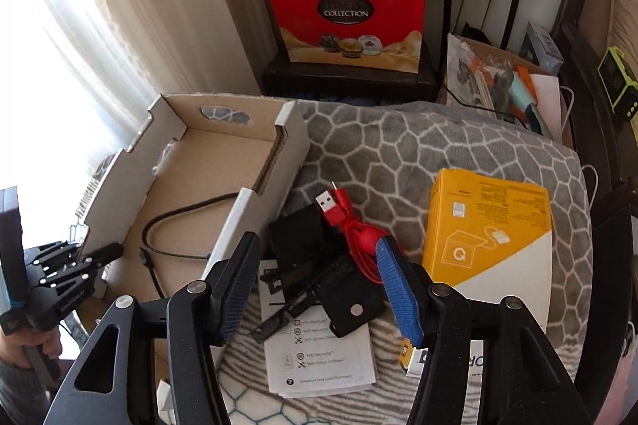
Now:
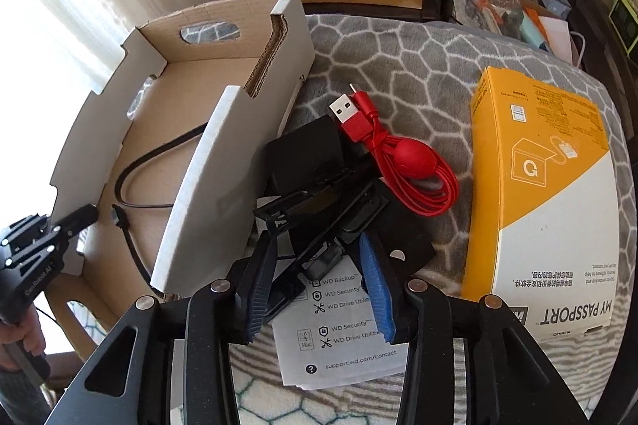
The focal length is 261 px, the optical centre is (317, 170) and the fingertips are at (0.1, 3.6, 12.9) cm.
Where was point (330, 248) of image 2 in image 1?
[308, 297]
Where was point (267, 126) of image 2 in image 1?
[269, 210]
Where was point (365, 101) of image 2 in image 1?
[342, 196]
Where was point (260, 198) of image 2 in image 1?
[262, 261]
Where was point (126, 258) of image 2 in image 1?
[150, 292]
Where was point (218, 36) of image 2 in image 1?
[233, 118]
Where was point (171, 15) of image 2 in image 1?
[193, 95]
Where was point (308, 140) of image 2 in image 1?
[299, 224]
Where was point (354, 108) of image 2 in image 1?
[333, 202]
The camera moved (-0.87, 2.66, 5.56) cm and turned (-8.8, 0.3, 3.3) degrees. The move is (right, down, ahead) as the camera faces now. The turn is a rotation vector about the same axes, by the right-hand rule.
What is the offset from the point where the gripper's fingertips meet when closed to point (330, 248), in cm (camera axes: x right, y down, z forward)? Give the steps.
Same point in image 1: (308, 297)
Lens distortion: small
Without the rotation = (308, 297) rotated by (8.8, -0.3, -3.3) degrees = (313, 251)
Disparity in x = 313 - 330 = -17 px
Pixels from centre = 313 - 317 = -4 px
Depth = (focal length × move right - pixels from centre × move ahead) / disparity = (261 × (-0.87) - (-4) × 5.56) / (-17) = (-227.07 - (-22.24)) / (-17) = -204.83 / (-17) = 12.0 cm
Right of the camera = (x - centre x) × depth / focal length = (330 - 317) × 12.0 / 261 = 0.6 cm
Down from the camera = (y - centre y) × depth / focal length = (248 - 170) × 12.0 / 261 = 3.6 cm
From the fingertips = (right, down, depth) - fingertips = (0.6, 3.6, 12.0) - (0.1, 3.6, 12.9) = (0.5, 0.0, -0.9) cm
Would closing now pinch that exact spot? yes
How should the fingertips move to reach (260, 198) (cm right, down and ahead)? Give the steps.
Same point in image 1: (262, 261)
Lens distortion: too large to triangulate
Depth ≈ 14.2 cm
Right of the camera = (x - centre x) × depth / focal length = (260 - 317) × 14.2 / 261 = -3.1 cm
Down from the camera = (y - centre y) × depth / focal length = (198 - 170) × 14.2 / 261 = 1.5 cm
From the fingertips = (right, down, depth) - fingertips = (-3.1, 1.5, 14.2) - (0.1, 3.6, 12.9) = (-3.2, -2.1, 1.3) cm
Would closing now pinch that exact spot? no
